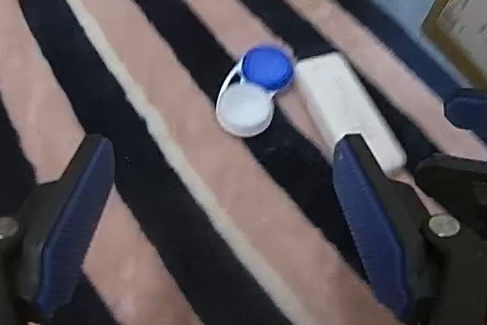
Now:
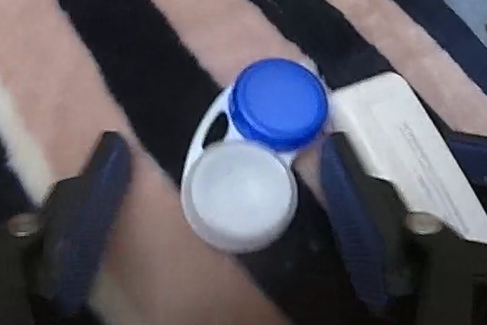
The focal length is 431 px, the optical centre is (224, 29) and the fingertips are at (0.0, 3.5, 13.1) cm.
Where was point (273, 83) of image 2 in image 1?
[264, 57]
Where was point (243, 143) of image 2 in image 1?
[247, 85]
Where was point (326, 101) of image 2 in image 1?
[292, 66]
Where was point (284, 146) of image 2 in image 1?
[269, 88]
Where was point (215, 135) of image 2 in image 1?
[234, 83]
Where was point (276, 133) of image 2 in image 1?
[264, 81]
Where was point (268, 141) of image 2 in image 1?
[260, 85]
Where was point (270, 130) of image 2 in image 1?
[261, 80]
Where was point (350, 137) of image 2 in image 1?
[307, 83]
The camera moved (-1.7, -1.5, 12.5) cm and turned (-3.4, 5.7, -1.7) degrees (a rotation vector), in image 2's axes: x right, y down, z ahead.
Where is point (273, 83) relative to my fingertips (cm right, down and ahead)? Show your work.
Same point in image 1: (264, 57)
Lens distortion: small
With the camera's turn undone = (264, 57) rotated by (3.4, -5.7, 1.7) degrees = (220, 32)
Shift in x = 220 − 273 = -53 px
Pixels from centre = 220 − 224 = -4 px
Depth = (focal length × move right − pixels from centre × move ahead) ÷ shift = (431 × (-1.7) − (-4) × 12.5) ÷ (-53) = (-732.7 − (-50)) ÷ (-53) = -682.7 ÷ (-53) = 12.9 cm
Right of the camera = (x − centre x) × depth ÷ focal length = (273 − 224) × 12.9 ÷ 431 = 1.5 cm
Down from the camera = (y − centre y) × depth ÷ focal length = (83 − 29) × 12.9 ÷ 431 = 1.6 cm
From the fingertips = (right, down, depth) − fingertips = (1.5, 1.6, 12.9) − (0.0, 3.5, 13.1) = (1.5, -1.9, -0.2) cm
Would closing now pinch that exact spot? no
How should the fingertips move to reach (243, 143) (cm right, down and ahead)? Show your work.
Same point in image 1: (247, 85)
Lens distortion: small
With the camera's turn undone = (247, 85) rotated by (3.4, -5.7, 1.7) degrees = (203, 59)
Shift in y = 59 − 143 = -84 px
Pixels from centre = 59 − 29 = 30 px
Depth = (focal length × move down − pixels from centre × move ahead) ÷ shift = (431 × (-1.5) − 30 × 12.5) ÷ (-84) = (-646.5 − 375) ÷ (-84) = -1021.5 ÷ (-84) = 12.2 cm
Right of the camera = (x − centre x) × depth ÷ focal length = (243 − 224) × 12.2 ÷ 431 = 0.5 cm
Down from the camera = (y − centre y) × depth ÷ focal length = (143 − 29) × 12.2 ÷ 431 = 3.2 cm
From the fingertips = (right, down, depth) − fingertips = (0.5, 3.2, 12.2) − (0.0, 3.5, 13.1) = (0.5, -0.3, -0.9) cm
Would closing now pinch that exact spot? yes
